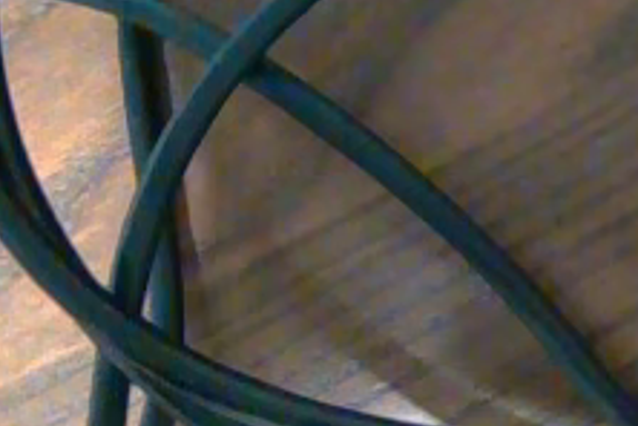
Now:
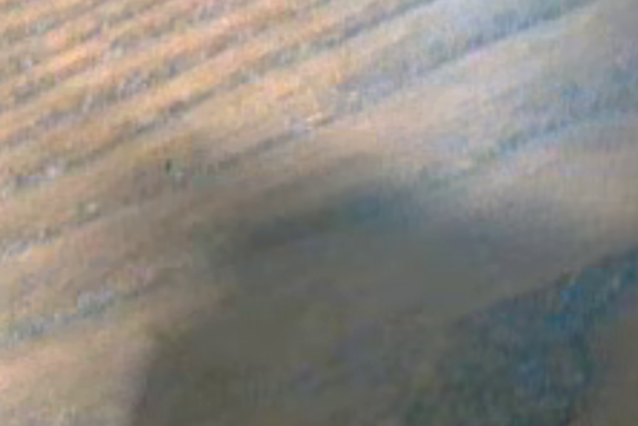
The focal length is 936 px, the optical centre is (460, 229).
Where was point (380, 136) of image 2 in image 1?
out of view
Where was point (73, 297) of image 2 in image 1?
out of view
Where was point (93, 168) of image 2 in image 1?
out of view
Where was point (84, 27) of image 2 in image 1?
out of view
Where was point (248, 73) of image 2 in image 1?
out of view
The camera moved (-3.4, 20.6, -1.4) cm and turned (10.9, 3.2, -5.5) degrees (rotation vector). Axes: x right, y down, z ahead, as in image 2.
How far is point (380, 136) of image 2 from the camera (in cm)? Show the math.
Same point in image 1: out of view, so can't triangulate
Depth ≈ 11.0 cm
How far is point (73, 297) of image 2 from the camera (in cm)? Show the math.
Same point in image 1: out of view, so can't triangulate
Depth ≈ 11.4 cm
